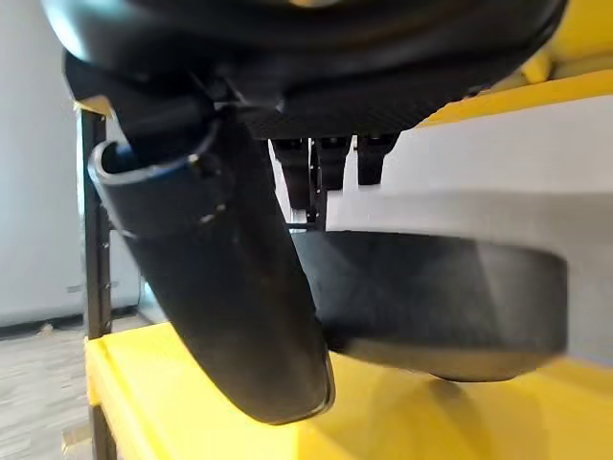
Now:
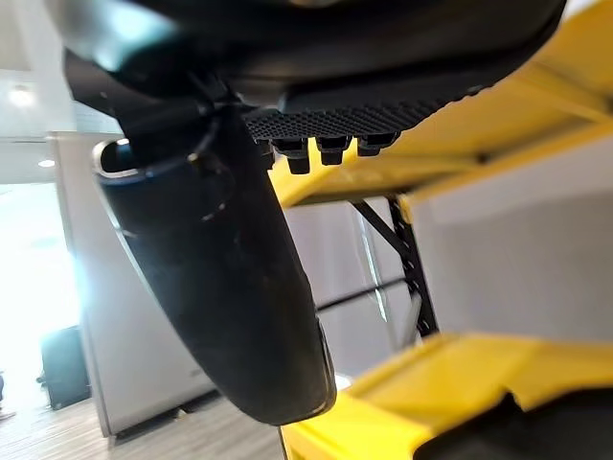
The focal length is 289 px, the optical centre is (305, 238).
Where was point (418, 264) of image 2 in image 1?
[322, 216]
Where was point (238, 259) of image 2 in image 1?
on the gripper
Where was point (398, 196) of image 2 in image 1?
hidden
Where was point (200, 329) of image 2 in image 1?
on the gripper
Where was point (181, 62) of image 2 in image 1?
on the gripper
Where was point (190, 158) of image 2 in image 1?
on the gripper
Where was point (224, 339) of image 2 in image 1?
on the gripper
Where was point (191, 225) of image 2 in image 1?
on the gripper
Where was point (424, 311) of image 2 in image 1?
hidden
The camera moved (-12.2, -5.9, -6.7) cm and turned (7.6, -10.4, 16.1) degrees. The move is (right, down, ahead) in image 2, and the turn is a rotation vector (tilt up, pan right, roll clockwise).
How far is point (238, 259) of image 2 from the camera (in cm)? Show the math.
Match in image 1: it moves with the camera, so can't triangulate
Depth ≈ 5.9 cm
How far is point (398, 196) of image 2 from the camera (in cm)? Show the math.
Match in image 1: hidden, so can't triangulate
Depth ≈ 70.4 cm
